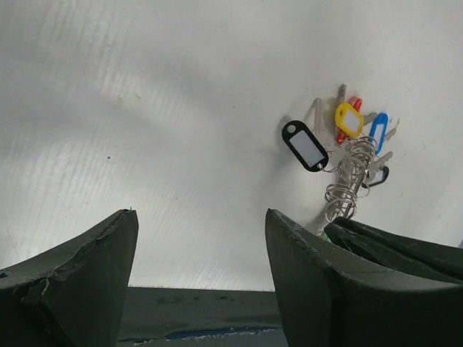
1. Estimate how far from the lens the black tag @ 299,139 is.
Approx. 0.276 m
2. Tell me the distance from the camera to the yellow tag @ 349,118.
Approx. 0.291 m
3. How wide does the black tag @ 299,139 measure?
Approx. 0.024 m
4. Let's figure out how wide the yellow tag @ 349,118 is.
Approx. 0.021 m
